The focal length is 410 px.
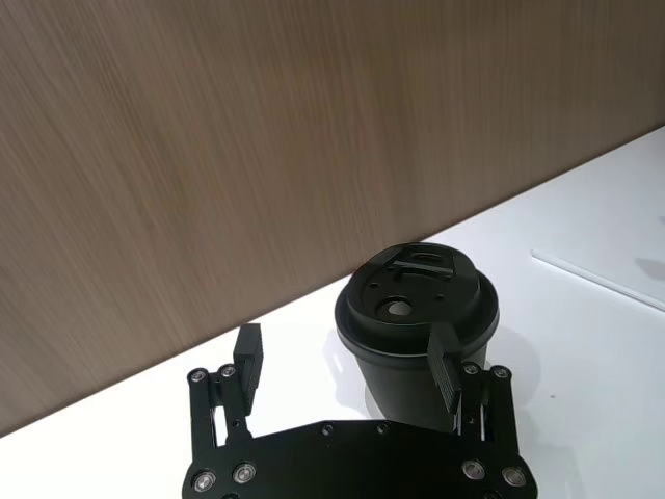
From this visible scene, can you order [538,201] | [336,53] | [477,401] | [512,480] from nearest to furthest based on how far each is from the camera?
[512,480], [477,401], [336,53], [538,201]

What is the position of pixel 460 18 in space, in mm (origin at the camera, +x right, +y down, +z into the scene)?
(124, -220, 397)

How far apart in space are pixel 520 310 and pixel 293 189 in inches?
9.02

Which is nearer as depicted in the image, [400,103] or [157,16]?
[157,16]

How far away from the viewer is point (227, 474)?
0.356ft

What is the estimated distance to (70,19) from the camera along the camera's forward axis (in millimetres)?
252

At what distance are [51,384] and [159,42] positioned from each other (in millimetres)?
279

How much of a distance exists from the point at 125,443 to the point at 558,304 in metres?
0.37

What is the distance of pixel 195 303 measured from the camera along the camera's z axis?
0.36 m

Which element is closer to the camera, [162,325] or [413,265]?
[413,265]

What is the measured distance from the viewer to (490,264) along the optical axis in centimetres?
43.3

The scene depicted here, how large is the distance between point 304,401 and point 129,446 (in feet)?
0.43

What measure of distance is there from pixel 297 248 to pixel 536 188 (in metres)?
0.36

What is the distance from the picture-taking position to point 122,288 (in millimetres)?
328

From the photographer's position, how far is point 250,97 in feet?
1.06

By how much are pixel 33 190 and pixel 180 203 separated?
0.10 meters

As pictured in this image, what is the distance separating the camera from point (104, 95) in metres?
0.27

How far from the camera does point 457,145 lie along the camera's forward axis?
0.46m

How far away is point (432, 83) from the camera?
0.41m

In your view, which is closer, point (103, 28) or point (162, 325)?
point (103, 28)

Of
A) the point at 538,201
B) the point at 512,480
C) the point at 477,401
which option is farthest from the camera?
the point at 538,201

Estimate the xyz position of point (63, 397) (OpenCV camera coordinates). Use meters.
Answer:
(-0.224, 0.128, 0.336)

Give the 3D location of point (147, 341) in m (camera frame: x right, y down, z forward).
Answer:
(-0.163, 0.086, 0.356)
